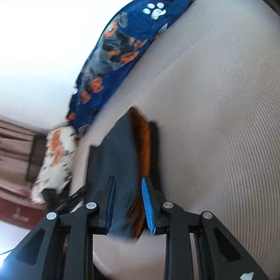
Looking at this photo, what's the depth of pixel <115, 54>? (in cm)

35.7 centimetres

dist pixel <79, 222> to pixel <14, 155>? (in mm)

1425 millimetres

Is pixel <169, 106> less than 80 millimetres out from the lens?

no

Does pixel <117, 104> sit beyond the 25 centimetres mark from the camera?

yes

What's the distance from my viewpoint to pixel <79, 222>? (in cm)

5.5 centimetres

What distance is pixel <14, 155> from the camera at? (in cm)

84.8 centimetres

